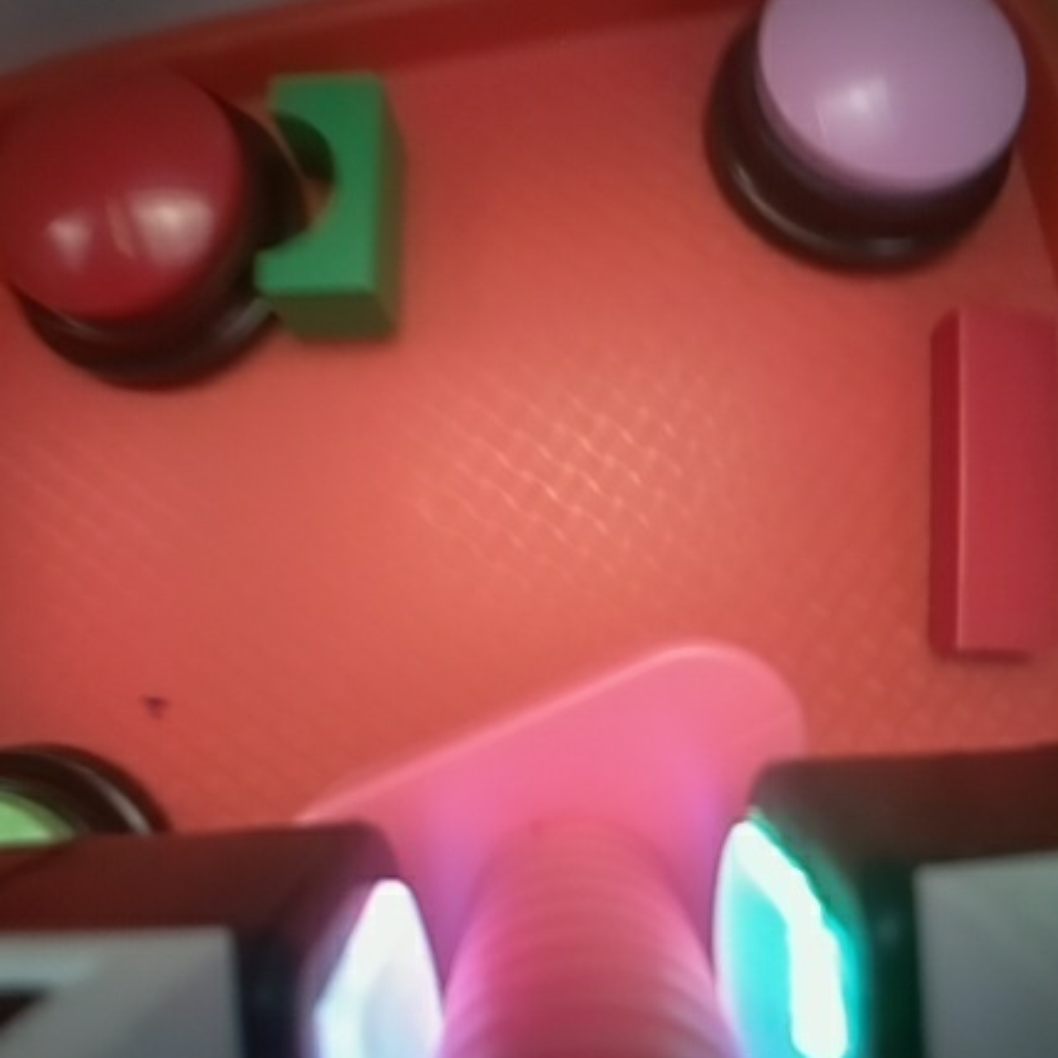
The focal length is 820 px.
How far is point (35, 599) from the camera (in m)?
0.226
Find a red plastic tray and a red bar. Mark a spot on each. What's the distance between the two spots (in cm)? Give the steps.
Red plastic tray: pixel (639, 431), depth ≈ 22.6 cm
Red bar: pixel (994, 357), depth ≈ 21.3 cm
Offset in the image plane ≈ 9.6 cm
Depth offset = 22.6 - 21.3 = 1.3 cm
Distance = √(offset in the image plane² + depth offset²) = √(9.6² + 1.3²) = 9.7 cm
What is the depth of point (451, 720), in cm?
22.2
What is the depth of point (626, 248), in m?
0.231
